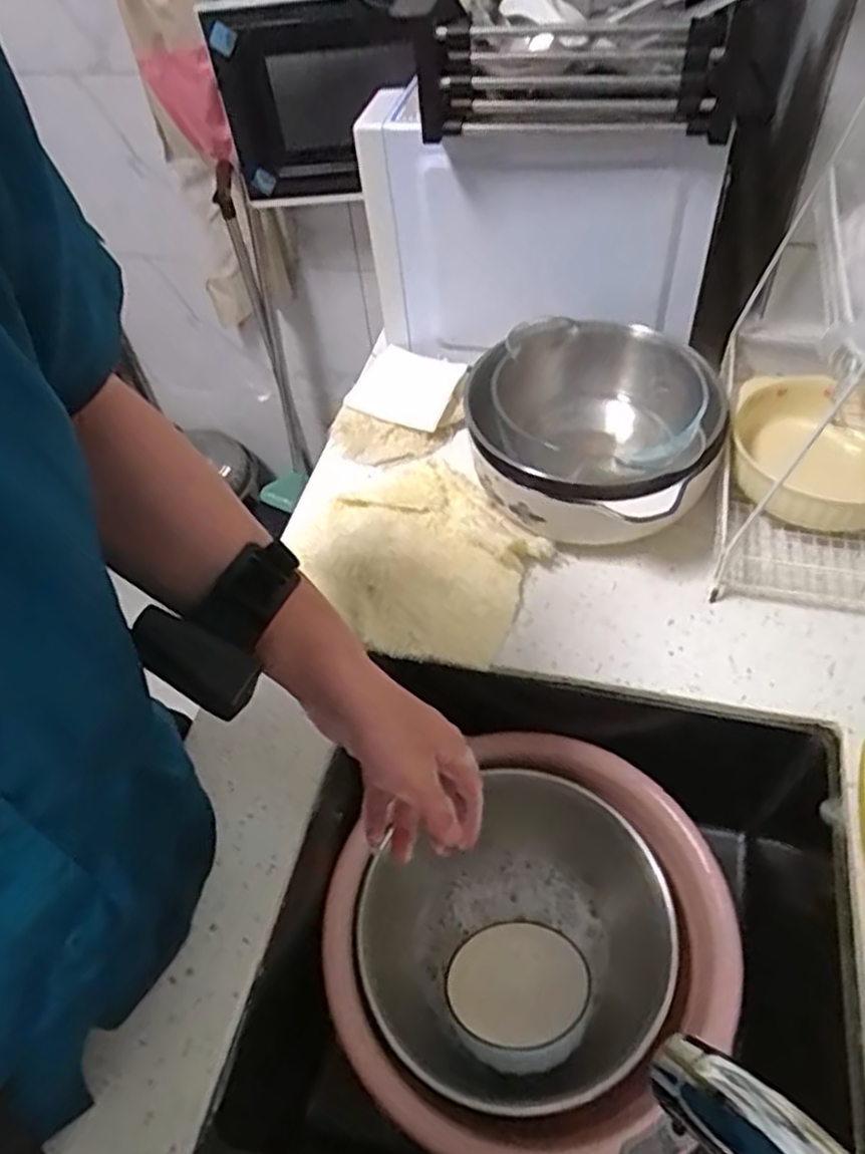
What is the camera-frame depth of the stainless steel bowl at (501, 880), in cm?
59.6
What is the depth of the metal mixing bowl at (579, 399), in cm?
68.5
